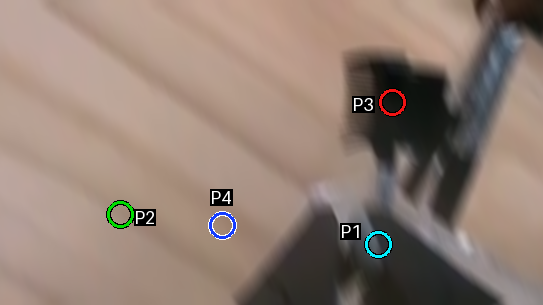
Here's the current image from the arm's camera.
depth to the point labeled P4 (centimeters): 22.2
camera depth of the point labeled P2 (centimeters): 21.4
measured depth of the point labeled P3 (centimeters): 12.9
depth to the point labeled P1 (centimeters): 8.7
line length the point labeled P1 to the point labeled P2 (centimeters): 14.9
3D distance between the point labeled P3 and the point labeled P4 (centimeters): 11.3
